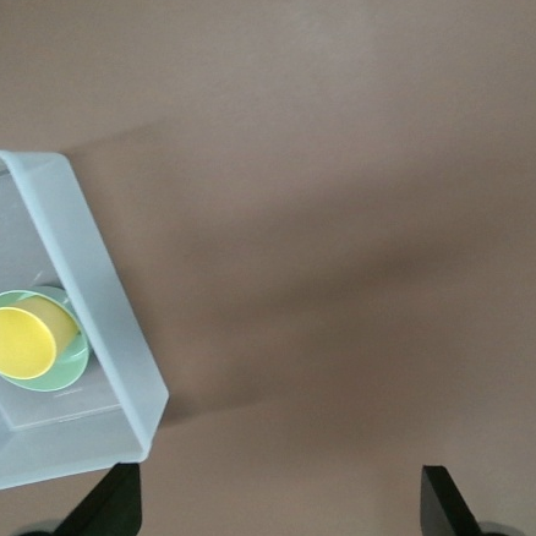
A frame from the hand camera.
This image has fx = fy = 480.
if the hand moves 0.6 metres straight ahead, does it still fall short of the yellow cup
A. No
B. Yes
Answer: A. No
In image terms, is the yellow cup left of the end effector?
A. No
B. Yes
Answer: B. Yes
